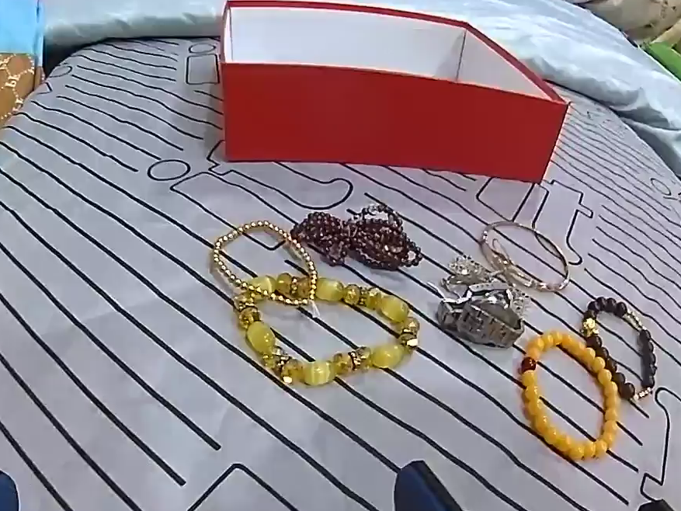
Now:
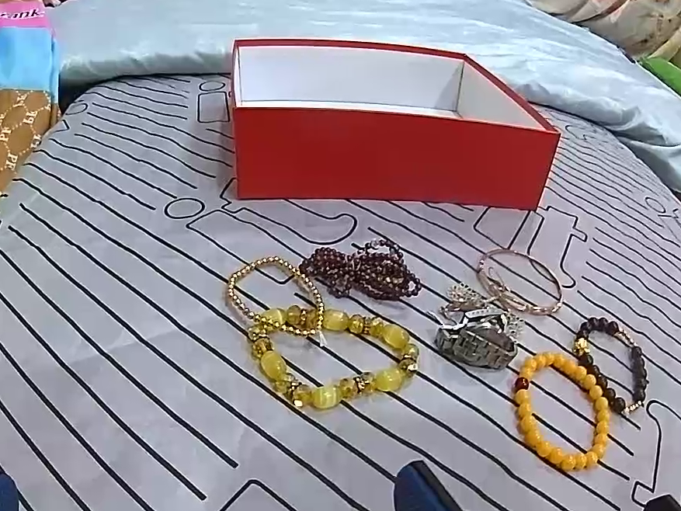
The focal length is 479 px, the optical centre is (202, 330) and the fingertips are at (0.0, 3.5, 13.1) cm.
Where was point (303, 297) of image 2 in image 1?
[294, 264]
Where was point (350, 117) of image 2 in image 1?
[347, 77]
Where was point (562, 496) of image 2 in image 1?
[570, 487]
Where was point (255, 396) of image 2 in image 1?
[241, 371]
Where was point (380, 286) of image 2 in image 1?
[377, 255]
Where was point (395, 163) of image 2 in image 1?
[394, 127]
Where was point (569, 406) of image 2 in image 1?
[577, 390]
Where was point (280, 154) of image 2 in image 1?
[272, 114]
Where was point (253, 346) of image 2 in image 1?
[239, 316]
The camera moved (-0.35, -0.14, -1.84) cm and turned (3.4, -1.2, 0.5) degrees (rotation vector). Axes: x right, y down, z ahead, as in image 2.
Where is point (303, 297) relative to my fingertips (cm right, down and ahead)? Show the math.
Match in image 1: (294, 264)
Lens distortion: small
Corrected for the turn = (294, 264) rotated by (-3.4, 1.2, -0.5) degrees = (303, 292)
Parallax in y = 292 - 297 = -5 px, too small to triangulate
Estimated depth: about 24.9 cm
Right of the camera = (x - centre x) * depth / focal length = (303 - 202) * 24.9 / 479 = 5.3 cm
Down from the camera = (y - centre y) * depth / focal length = (297 - 330) * 24.9 / 479 = -1.7 cm
Offset = (right, down, depth) - fingertips = (5.3, -1.7, 24.9) - (0.0, 3.5, 13.1) = (5.3, -5.2, 11.8) cm
Would closing now pinch that exact spot? no
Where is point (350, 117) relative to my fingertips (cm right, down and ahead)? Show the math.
Match in image 1: (347, 77)
Lens distortion: too large to triangulate
Estimated depth: about 25.5 cm
Right of the camera: about 8.8 cm
Down from the camera: about -12.7 cm
Offset = (right, down, depth) - fingertips = (8.8, -12.7, 25.5) - (0.0, 3.5, 13.1) = (8.8, -16.2, 12.4) cm
Would closing now pinch that exact spot? no
